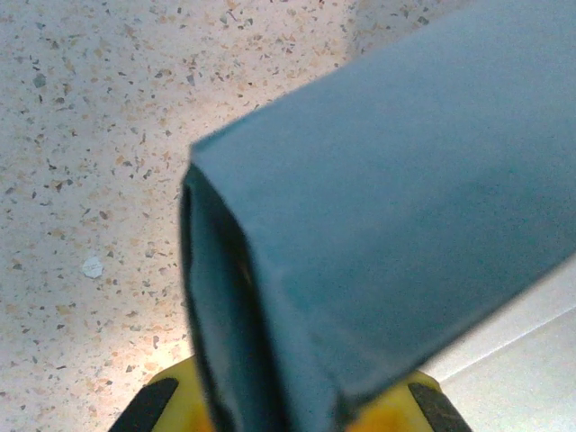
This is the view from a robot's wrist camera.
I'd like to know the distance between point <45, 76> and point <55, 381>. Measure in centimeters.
Just about 11.3 centimeters.

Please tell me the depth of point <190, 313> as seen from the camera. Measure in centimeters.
13.5 centimeters from the camera.

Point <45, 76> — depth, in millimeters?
Point <45, 76> sits about 128 millimeters away.

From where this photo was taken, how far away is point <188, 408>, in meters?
Point <188, 408> sits about 0.056 meters away.

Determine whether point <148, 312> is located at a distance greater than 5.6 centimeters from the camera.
Yes.

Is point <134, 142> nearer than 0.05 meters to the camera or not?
No.

